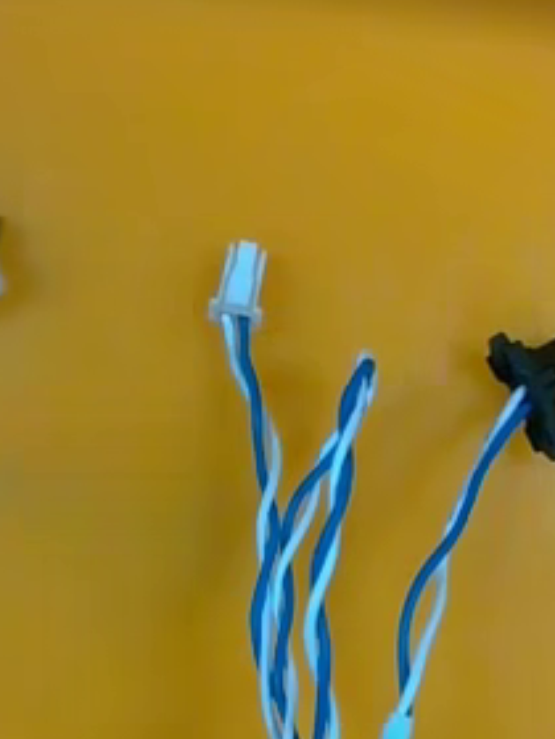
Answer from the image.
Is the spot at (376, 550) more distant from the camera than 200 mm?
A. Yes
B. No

B. No

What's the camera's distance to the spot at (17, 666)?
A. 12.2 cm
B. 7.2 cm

A. 12.2 cm

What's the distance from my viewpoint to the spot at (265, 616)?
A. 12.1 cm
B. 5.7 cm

A. 12.1 cm

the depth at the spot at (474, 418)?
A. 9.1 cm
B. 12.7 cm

B. 12.7 cm

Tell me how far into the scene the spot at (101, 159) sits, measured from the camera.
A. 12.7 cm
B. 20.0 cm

A. 12.7 cm

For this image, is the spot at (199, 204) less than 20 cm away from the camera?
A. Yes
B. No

A. Yes

